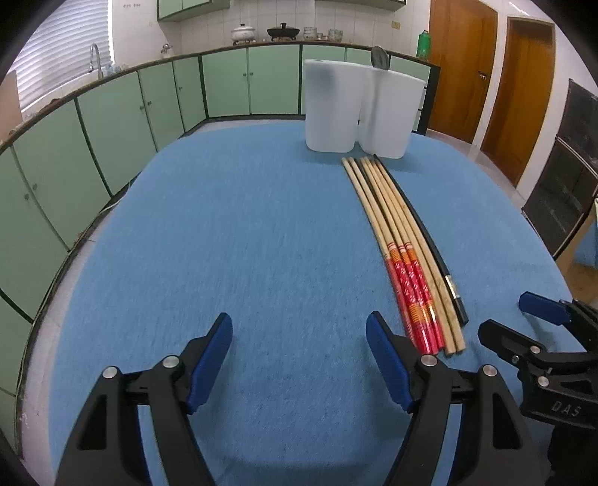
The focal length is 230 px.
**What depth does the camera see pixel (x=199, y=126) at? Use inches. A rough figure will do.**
Approximately 70 in.

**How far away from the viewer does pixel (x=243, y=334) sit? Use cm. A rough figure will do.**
Its depth is about 13 cm.

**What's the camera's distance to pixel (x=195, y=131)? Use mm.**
1710 mm.

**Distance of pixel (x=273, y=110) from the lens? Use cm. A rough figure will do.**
Roughly 178 cm.

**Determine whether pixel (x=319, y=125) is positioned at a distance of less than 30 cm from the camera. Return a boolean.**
true

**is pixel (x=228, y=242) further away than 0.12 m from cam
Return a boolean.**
true

